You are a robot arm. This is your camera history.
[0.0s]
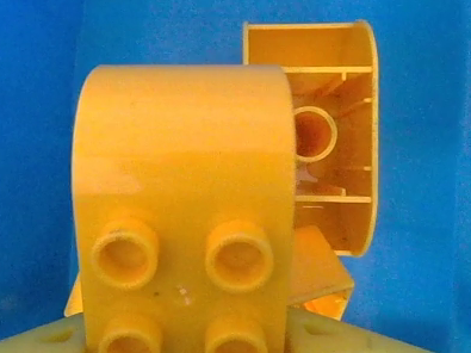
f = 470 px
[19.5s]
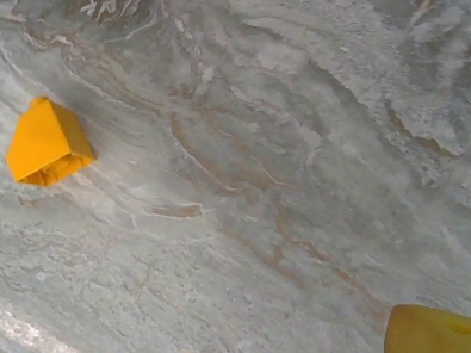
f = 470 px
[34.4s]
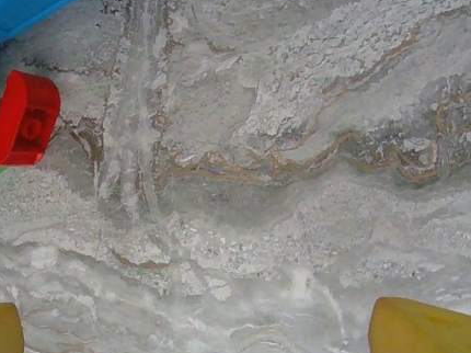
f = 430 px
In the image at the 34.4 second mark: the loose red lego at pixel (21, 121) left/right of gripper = left
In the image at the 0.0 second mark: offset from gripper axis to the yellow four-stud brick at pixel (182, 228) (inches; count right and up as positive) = (+0.0, +1.3)
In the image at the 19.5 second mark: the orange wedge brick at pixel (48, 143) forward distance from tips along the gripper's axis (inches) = 5.1
